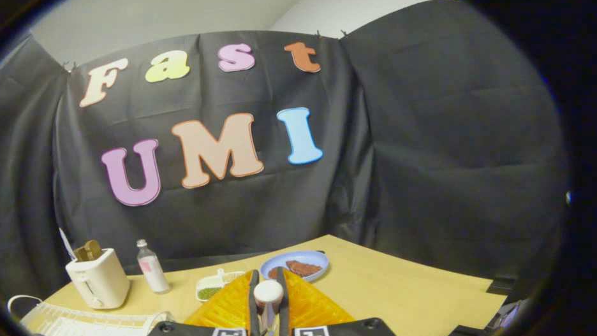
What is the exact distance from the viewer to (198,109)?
34.17 inches

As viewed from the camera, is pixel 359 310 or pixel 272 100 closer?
pixel 359 310

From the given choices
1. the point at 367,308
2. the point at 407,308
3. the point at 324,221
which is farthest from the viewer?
the point at 324,221

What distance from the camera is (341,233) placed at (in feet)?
3.221

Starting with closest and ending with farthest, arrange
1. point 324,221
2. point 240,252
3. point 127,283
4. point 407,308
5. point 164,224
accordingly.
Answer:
point 407,308
point 127,283
point 164,224
point 240,252
point 324,221

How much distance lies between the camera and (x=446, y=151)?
0.750m

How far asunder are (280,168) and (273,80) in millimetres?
548

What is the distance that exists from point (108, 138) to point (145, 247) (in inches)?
26.53

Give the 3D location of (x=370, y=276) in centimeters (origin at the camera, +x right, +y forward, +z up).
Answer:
(21.0, 47.1, -32.6)

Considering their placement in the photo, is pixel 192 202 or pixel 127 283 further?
pixel 192 202

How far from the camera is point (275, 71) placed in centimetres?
103.7

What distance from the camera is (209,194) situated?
850 mm

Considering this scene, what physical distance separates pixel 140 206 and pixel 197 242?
32.6cm

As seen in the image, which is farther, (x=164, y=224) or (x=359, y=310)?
(x=164, y=224)

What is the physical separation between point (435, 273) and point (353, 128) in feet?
2.999

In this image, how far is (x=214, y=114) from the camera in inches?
35.26

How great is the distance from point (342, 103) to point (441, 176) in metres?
0.665

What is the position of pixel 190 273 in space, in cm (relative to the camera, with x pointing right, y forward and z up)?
(-37.7, 57.8, -42.9)

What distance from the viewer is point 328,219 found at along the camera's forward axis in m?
0.992

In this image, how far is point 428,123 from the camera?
0.811m

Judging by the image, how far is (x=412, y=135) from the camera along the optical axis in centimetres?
90.3

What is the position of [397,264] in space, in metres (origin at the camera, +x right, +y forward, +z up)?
(0.304, 0.500, -0.307)

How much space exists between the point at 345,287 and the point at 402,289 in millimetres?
151
